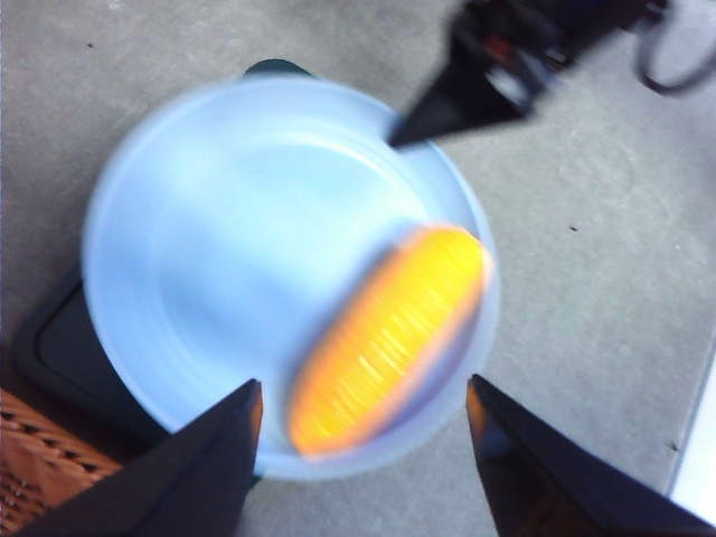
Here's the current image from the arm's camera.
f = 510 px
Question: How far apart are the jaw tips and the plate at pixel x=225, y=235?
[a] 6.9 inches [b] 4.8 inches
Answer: [a]

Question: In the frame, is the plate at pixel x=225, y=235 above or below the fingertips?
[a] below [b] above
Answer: [b]

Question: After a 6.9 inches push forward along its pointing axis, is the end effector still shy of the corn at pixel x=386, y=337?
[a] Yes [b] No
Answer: [b]

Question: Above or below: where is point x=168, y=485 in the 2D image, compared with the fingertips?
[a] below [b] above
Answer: [a]

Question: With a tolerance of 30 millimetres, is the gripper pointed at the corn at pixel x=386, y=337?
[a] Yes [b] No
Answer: [b]

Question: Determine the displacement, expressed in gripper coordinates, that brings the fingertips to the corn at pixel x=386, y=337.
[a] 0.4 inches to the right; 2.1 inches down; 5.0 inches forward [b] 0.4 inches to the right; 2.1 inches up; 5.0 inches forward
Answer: [a]

